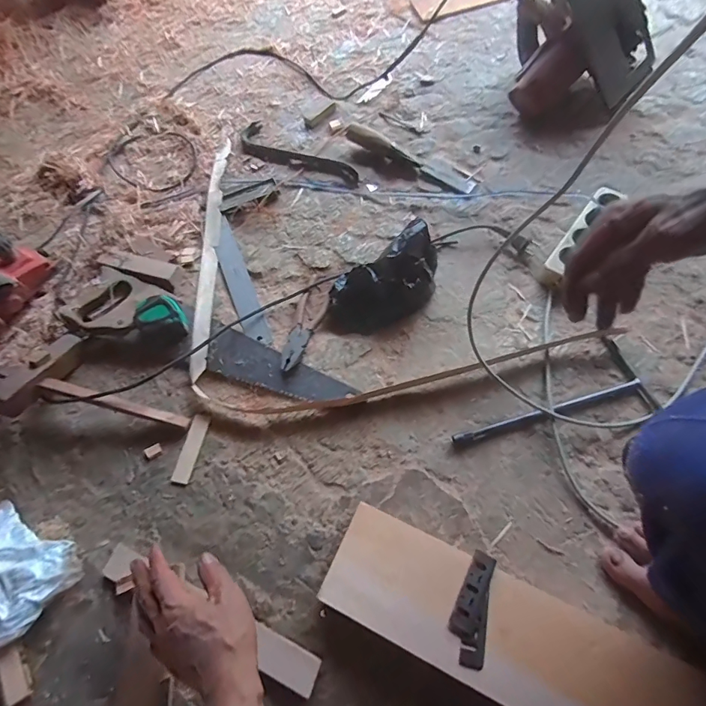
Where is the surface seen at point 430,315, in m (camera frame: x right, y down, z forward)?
(0.126, -0.061, 0.687)

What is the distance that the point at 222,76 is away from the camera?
1032mm

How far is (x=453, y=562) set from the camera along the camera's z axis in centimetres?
48.3

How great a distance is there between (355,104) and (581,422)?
80.1 centimetres

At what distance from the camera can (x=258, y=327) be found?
694mm

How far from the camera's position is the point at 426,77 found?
955mm

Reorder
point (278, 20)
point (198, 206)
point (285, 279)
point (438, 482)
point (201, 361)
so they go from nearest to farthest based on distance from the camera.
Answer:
point (438, 482) → point (201, 361) → point (285, 279) → point (198, 206) → point (278, 20)

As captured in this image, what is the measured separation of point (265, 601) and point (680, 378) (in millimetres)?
644

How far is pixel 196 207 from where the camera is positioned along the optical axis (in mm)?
829

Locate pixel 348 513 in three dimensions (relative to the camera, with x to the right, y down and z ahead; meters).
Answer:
(-0.005, 0.207, 0.547)

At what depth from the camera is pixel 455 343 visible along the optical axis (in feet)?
2.151

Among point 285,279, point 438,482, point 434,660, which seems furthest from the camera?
point 285,279

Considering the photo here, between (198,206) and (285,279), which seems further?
(198,206)

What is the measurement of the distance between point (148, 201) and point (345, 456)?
25.22 inches

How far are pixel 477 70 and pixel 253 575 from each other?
108.2 cm

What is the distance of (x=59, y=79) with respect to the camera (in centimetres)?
106.2

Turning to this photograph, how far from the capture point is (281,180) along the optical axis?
0.853m

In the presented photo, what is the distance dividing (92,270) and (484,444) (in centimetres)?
71.4

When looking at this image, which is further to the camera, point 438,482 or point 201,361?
point 201,361

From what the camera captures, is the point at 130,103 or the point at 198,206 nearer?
the point at 198,206

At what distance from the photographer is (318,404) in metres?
0.610

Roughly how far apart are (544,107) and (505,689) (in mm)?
930

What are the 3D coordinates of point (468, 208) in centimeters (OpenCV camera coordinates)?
(21.3, -26.7, 78.2)
